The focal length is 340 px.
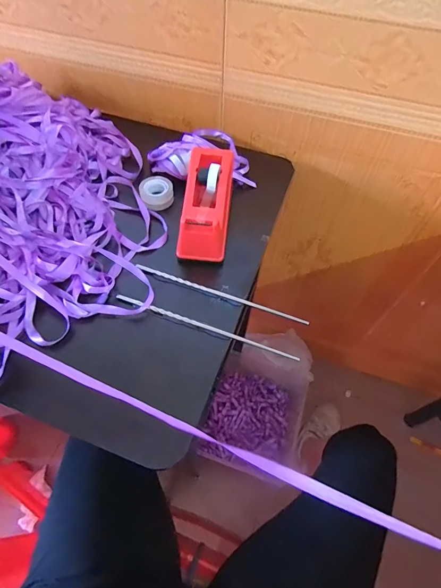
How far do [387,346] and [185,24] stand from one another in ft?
3.148

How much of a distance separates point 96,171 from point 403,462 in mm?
1194

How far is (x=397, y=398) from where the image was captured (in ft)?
3.593

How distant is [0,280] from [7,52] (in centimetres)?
45.2

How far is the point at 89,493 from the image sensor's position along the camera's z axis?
0.484 metres

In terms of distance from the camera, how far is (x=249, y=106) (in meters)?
0.561

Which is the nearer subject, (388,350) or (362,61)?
(362,61)

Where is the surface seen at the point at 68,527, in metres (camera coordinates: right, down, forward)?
(-0.205, 0.314, 0.458)

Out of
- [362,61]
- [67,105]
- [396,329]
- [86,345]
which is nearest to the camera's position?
[86,345]

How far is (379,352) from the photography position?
106.4 centimetres

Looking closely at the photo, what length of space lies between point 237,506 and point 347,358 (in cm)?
68.5

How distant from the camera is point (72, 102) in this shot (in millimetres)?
582

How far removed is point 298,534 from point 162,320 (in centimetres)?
38.0

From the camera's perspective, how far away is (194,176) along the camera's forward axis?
445 millimetres

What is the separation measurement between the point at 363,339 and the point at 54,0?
3.491 ft

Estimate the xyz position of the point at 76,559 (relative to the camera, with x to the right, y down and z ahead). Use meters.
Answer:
(-0.182, 0.335, 0.429)

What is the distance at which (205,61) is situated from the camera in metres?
0.520

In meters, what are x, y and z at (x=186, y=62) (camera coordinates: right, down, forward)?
(-0.053, -0.364, 0.535)

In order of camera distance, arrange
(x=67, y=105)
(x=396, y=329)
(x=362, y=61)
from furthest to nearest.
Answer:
(x=396, y=329), (x=67, y=105), (x=362, y=61)

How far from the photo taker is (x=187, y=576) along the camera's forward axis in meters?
0.518

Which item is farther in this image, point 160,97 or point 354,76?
point 160,97

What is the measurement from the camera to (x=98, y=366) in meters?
0.383

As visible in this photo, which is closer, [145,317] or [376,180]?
[145,317]
